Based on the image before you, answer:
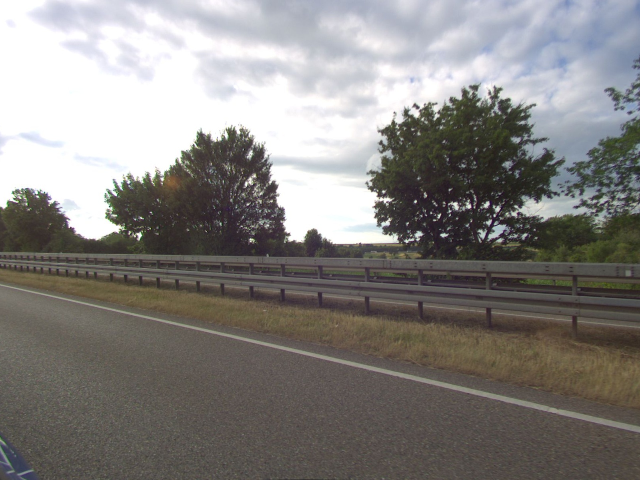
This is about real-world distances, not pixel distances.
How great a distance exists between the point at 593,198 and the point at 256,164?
22.4 meters

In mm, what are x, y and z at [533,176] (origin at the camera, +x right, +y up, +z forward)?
(9771, 2852, 18552)

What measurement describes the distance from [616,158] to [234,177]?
2298 centimetres

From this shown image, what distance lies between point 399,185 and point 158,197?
2747cm

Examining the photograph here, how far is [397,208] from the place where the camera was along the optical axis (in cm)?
2343

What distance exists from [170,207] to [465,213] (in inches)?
987

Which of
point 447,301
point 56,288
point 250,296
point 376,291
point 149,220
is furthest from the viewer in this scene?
point 149,220

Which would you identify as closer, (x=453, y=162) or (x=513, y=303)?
(x=513, y=303)

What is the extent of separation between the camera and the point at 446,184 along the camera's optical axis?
780 inches

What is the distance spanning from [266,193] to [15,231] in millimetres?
51665

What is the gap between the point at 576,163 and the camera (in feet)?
60.8

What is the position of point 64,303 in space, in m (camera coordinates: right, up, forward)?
(-6.71, -1.60, 10.29)

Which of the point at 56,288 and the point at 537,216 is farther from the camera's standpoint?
the point at 537,216

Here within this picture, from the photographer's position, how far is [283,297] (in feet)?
36.0

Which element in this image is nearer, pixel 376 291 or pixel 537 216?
pixel 376 291

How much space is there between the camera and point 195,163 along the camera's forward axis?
30.9 meters

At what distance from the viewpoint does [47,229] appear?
59075 mm

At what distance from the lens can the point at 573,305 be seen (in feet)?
20.4

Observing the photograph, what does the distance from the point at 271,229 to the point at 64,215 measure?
151ft

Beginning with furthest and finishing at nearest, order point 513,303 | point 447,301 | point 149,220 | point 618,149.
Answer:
point 149,220 → point 618,149 → point 447,301 → point 513,303

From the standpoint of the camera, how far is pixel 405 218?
23.8 metres

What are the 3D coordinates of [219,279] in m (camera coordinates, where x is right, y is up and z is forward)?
(-3.00, -1.16, 11.82)

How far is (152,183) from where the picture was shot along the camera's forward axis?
37216 millimetres
